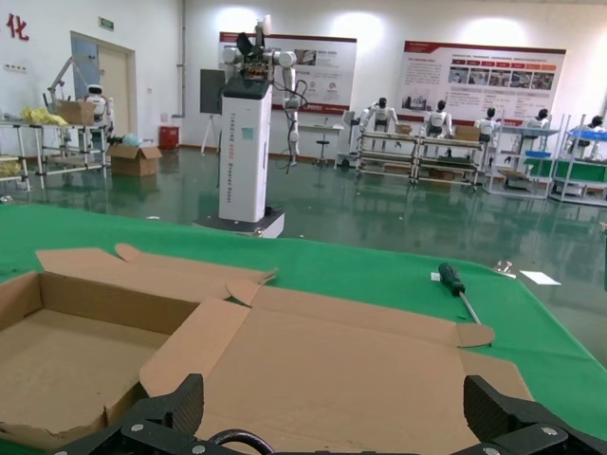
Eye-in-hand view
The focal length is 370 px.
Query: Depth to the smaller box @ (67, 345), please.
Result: approximately 42.2 centimeters
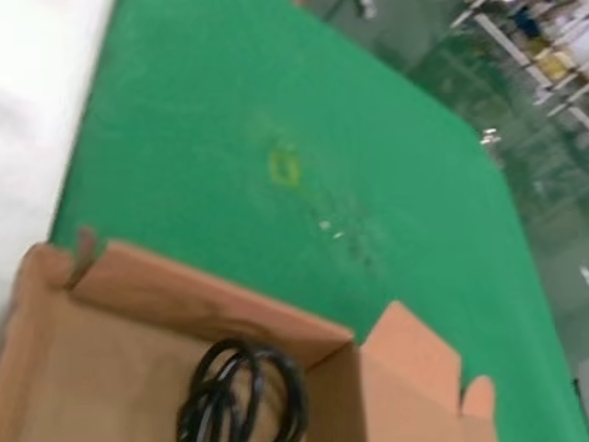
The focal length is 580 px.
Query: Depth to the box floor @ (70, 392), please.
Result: approximately 29.9 centimeters
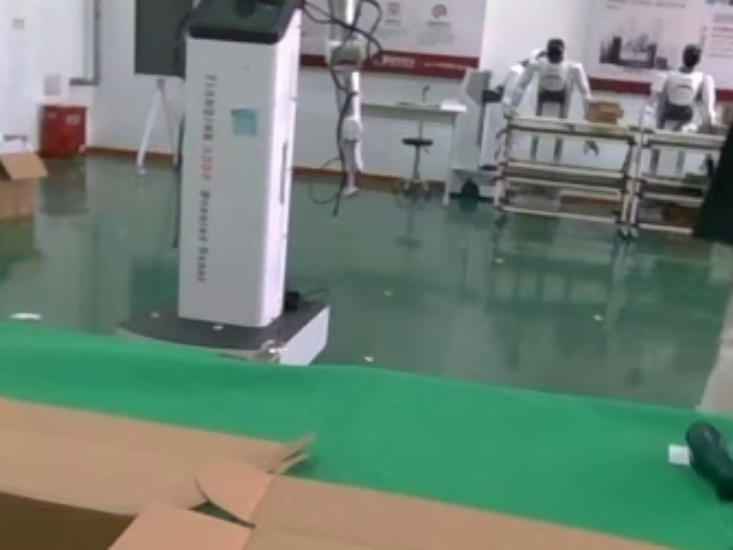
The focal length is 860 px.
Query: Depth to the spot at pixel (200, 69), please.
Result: approximately 248.1 centimeters
